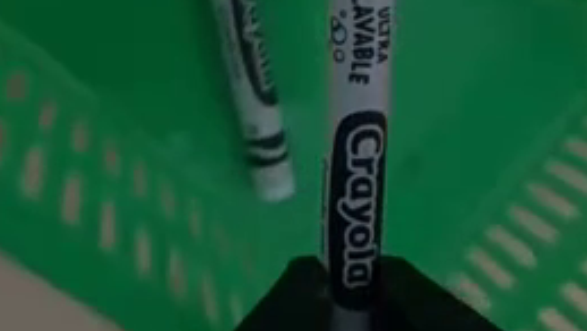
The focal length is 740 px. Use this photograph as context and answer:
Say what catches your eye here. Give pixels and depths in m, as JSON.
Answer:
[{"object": "white crayon", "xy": [352, 71], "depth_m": 0.087}]

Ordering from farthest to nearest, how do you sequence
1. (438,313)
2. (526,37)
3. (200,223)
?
1. (526,37)
2. (200,223)
3. (438,313)

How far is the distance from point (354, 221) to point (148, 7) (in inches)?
2.75

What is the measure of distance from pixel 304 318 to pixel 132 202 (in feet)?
0.175

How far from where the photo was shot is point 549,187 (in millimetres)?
171

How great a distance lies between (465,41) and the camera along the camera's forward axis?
0.165 meters

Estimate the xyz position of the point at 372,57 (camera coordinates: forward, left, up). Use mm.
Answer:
(86, -9, 13)

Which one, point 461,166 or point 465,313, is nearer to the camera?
point 465,313

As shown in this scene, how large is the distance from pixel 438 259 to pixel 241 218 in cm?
5.2

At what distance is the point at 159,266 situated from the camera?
0.116 metres

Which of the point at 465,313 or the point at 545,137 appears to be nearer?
the point at 465,313

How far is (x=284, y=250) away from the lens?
16.8 centimetres

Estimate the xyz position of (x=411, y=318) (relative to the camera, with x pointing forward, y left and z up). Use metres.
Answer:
(0.082, -0.013, -0.017)

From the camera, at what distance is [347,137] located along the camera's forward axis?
3.52 inches

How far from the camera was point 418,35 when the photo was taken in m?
0.161

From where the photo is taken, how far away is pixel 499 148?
176 millimetres

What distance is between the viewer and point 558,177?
171mm
